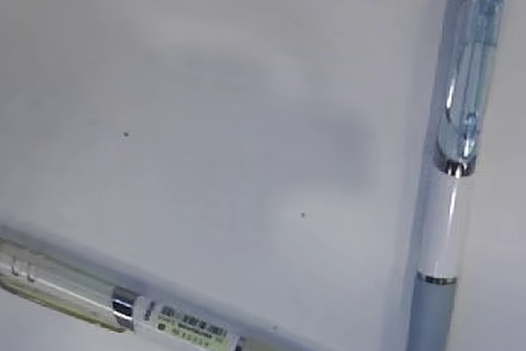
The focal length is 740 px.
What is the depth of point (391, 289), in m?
0.23
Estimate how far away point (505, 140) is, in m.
0.21
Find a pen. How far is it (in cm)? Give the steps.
Pixel: (468, 70)
Edge pixels: (428, 190), (470, 197)
Size in the image = √((470 − 428)² + (197 − 190)²) = 43 px
Real size ≈ 1.2 cm
Distance from the camera = focal length × real size ÷ size in the image = 740 × 1.2 ÷ 43 = 20.7 cm
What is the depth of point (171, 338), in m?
0.23
